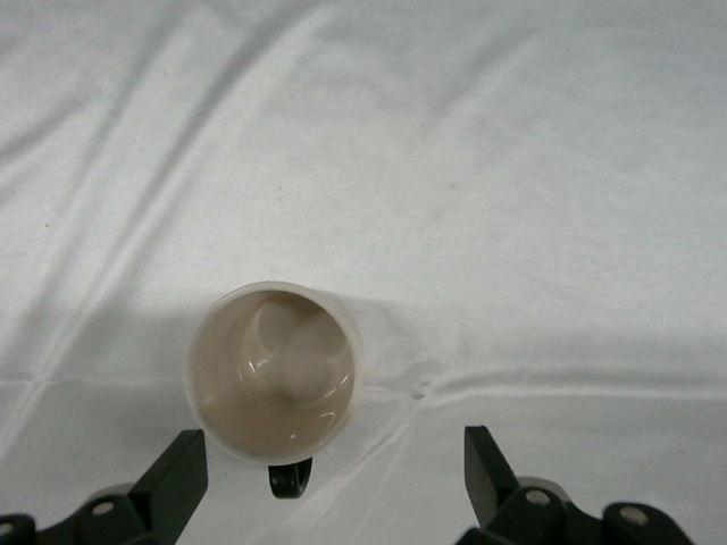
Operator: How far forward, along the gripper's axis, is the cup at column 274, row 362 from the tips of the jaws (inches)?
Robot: 5.6 in
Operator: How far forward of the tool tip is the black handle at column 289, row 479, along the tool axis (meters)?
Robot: 0.069 m
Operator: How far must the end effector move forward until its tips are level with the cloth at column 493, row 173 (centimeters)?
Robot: 16.0 cm
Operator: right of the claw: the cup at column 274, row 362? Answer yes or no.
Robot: no
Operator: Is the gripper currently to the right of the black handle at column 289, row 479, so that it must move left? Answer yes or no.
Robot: yes
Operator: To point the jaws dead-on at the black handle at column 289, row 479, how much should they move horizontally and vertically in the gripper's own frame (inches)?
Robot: left 1.2 in, then down 2.4 in
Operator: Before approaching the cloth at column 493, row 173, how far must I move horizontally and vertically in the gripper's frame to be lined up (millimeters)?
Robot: right 102 mm, then up 114 mm
